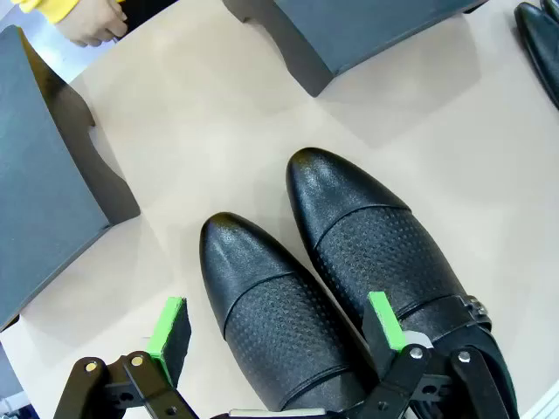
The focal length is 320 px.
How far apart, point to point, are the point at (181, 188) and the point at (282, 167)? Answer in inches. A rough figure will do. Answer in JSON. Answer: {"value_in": 4}
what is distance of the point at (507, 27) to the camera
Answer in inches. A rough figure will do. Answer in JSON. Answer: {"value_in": 10}
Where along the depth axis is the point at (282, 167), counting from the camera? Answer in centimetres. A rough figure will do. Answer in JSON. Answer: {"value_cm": 27}
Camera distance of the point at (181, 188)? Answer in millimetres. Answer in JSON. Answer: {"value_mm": 273}
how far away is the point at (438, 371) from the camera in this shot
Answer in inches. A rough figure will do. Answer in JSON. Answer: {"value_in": 3}
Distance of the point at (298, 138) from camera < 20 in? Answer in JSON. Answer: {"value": true}
